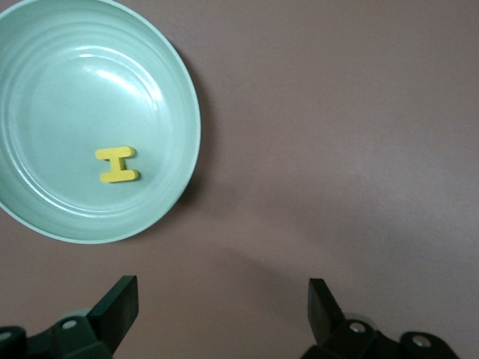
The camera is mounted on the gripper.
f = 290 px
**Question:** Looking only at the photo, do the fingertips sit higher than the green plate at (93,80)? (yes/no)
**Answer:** no

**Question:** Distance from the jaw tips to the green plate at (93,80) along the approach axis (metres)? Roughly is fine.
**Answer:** 0.10

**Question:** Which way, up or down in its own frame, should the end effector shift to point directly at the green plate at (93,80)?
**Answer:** up

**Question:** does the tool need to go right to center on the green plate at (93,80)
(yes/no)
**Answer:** no

